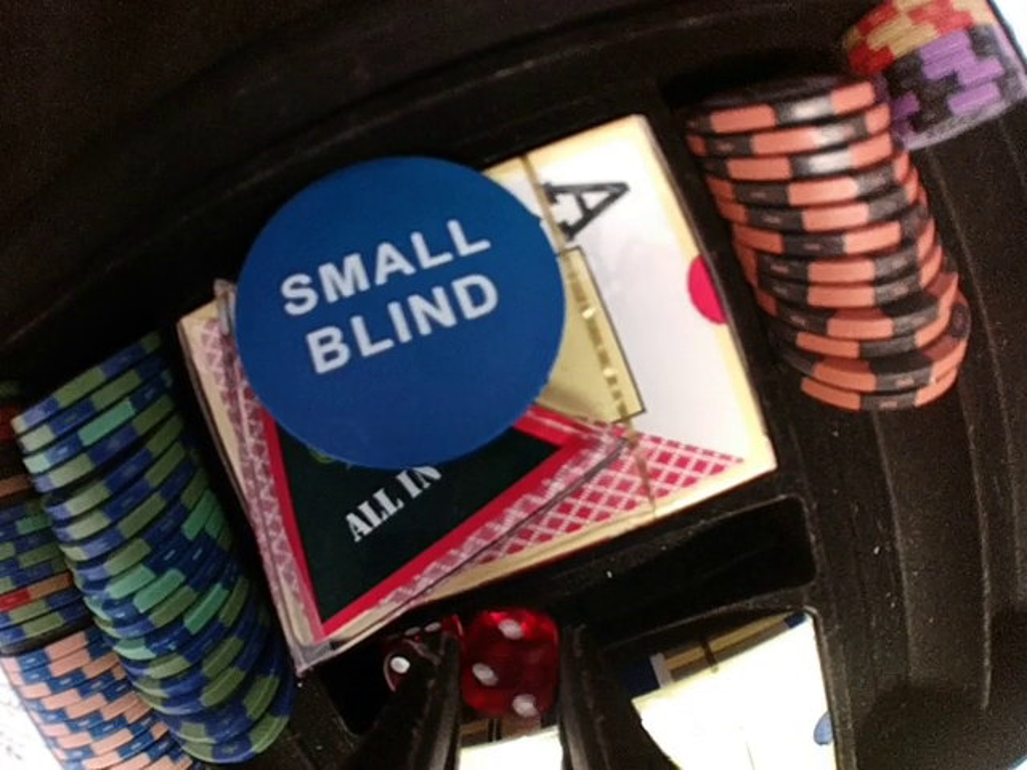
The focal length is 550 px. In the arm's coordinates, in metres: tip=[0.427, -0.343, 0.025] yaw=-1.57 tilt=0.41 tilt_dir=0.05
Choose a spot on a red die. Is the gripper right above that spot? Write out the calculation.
Red die: pixel (511, 645)
Spot straight below the gripper: (510, 653)
Offset right in the image ≈ 0.000 m
Offset up in the image ≈ 0.005 m
Image right, in the arm's axes = (cos(yaw), sin(yaw)) = (cos(-1.57), sin(-1.57)) = (0.001, -1.000)
Image up, in the arm's axes = (-sin(yaw), cos(yaw)) = (1.000, 0.001)
Move = offset right * image right + offset up * image up = 0.000 * (0.001, -1.000) + 0.005 * (1.000, 0.001) = (0.005, 0.000) m
Target = tip + move = (0.427, -0.343) + (0.005, 0.000) = (0.432, -0.343) m
Length of the move = sqrt(0.005^2 + 0.000^2) = 0.005 m
Lined up (within 0.02 m)? 0.005 < 0.02, so yes
